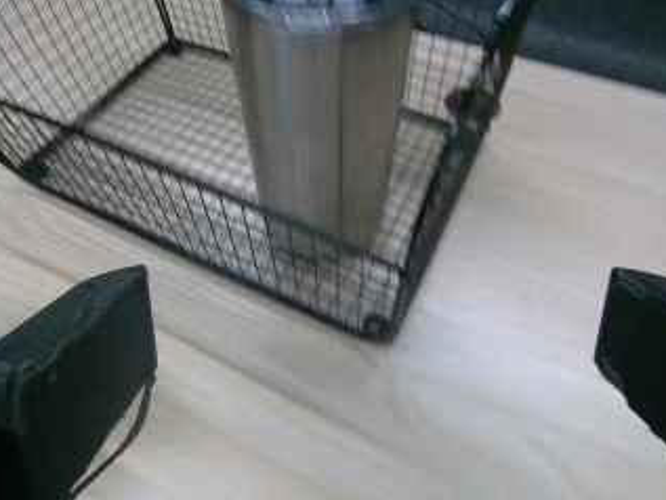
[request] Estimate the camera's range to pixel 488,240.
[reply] 0.324m
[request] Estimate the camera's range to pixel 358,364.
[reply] 0.277m
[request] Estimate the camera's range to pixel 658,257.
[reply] 0.316m
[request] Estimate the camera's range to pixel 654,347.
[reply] 0.072m
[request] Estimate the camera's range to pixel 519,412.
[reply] 0.260m
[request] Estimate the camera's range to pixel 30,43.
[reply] 0.466m
